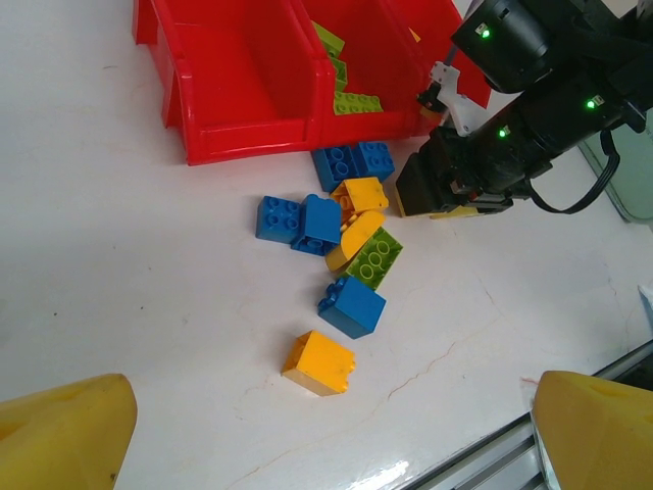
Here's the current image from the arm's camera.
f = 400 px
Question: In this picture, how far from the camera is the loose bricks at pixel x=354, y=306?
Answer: 31.5 centimetres or so.

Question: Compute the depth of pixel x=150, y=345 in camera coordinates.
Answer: It's roughly 27.0 centimetres from the lens.

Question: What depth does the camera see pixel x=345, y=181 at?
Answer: About 36.0 centimetres from the camera.

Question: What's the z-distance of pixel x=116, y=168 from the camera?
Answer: 30.5 centimetres from the camera.

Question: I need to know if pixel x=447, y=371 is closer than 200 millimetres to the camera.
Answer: no

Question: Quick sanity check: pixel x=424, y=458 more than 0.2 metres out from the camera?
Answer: yes

